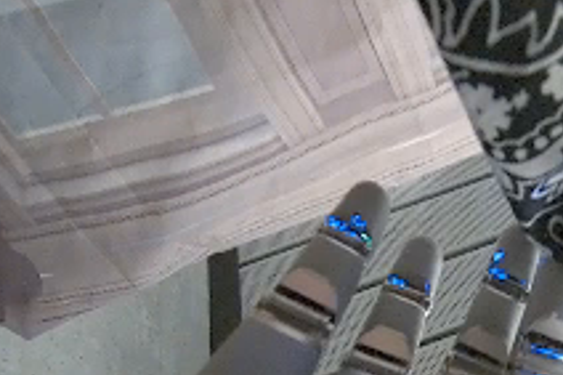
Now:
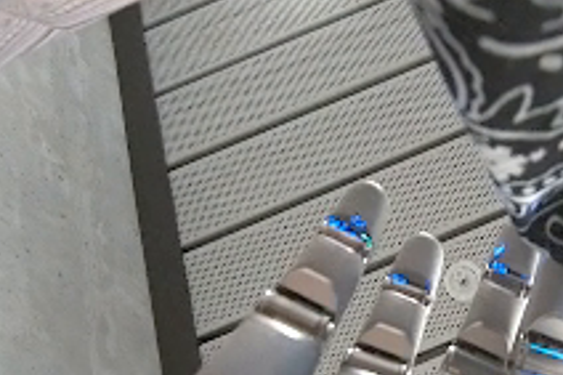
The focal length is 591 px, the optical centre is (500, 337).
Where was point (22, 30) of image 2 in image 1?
[188, 254]
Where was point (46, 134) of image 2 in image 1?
[147, 303]
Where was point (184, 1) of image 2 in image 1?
hidden
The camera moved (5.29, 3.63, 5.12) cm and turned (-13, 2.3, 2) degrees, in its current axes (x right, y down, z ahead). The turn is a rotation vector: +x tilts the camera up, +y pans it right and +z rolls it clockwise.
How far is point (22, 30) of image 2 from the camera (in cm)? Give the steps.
Same point in image 1: (188, 254)
Lens distortion: small, but non-square pixels can throw off triangulation
Estimated depth ~ 44.8 cm
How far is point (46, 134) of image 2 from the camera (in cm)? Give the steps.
Same point in image 1: (147, 303)
Lens distortion: small, but non-square pixels can throw off triangulation
Estimated depth ~ 103.5 cm
